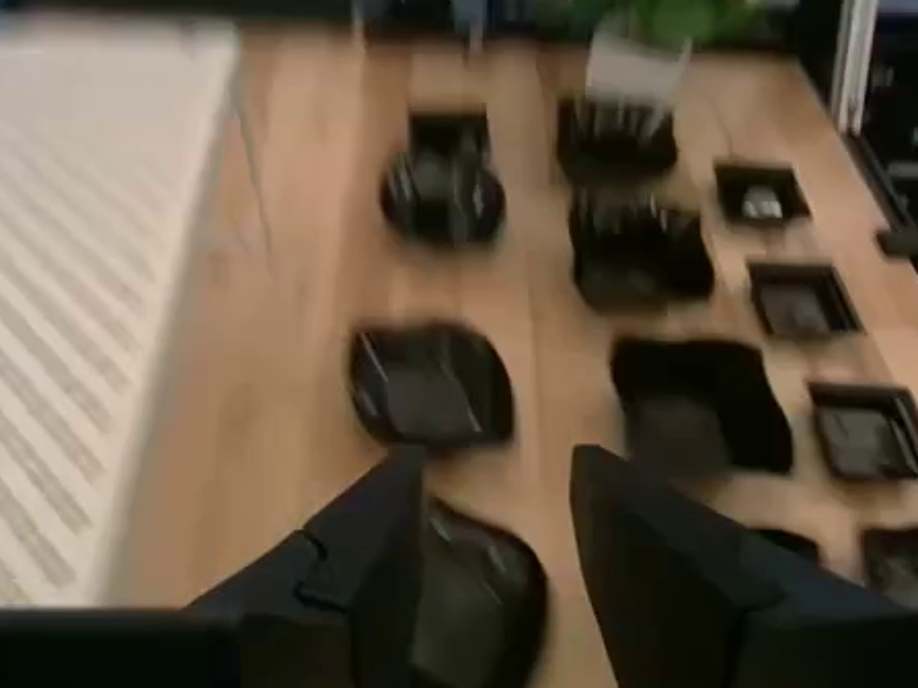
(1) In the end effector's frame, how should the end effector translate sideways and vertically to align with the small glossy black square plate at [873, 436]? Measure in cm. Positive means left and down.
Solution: [-23.3, 11.0]
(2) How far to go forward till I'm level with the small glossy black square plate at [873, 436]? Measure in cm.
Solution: 24.1
